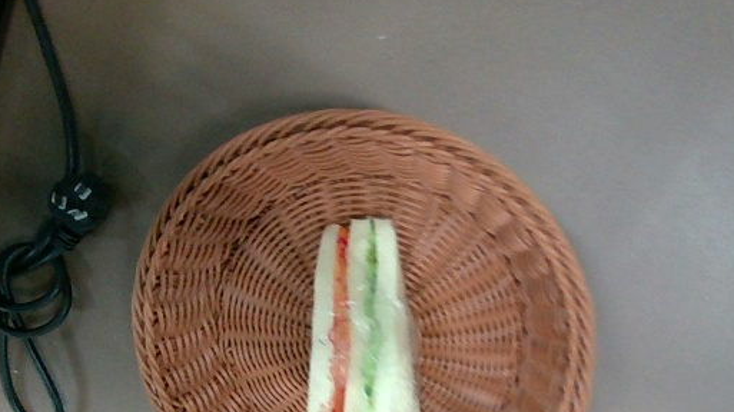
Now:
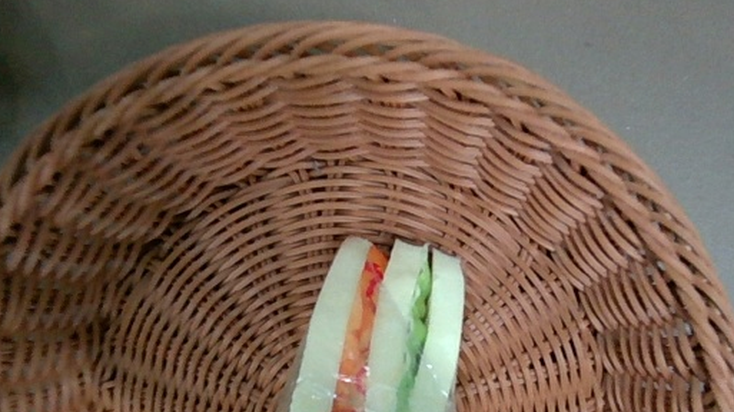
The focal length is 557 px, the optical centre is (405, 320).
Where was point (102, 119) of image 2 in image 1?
[180, 211]
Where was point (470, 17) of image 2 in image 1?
[355, 71]
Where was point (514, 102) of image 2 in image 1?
[376, 132]
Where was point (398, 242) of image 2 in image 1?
[353, 220]
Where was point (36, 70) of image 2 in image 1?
[134, 187]
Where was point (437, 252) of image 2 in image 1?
[377, 219]
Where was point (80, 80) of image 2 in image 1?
[158, 185]
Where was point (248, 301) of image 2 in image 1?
[286, 279]
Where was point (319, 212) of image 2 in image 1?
[308, 216]
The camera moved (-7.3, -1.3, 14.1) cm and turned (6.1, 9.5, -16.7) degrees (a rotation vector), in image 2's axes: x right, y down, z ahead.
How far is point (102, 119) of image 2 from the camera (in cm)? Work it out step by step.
Same point in image 1: (180, 211)
Lens distortion: small
Without the rotation = (180, 211) rotated by (-6.1, -9.5, 16.7) degrees = (108, 188)
Disparity in y = 188 − 119 = 69 px
Pixels from centre = 188 − 320 = -132 px
Depth = (focal length × move down − pixels from centre × move ahead) / disparity = (557 × (-1.3) − (-132) × 14.1) / 69 = (-724.1 − (-1861.2)) / 69 = 1137.1 / 69 = 16.5 cm
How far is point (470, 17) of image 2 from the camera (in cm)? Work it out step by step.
Same point in image 1: (355, 71)
Lens distortion: small
Without the rotation = (355, 71) rotated by (-6.1, -9.5, 16.7) degrees = (330, 118)
Disparity in x = 330 − 470 = -140 px
Pixels from centre = 330 − 405 = -75 px
Depth = (focal length × move right − pixels from centre × move ahead) / disparity = (557 × (-7.3) − (-75) × 14.1) / (-140) = (-4066.1 − (-1057.5)) / (-140) = -3008.6 / (-140) = 21.5 cm
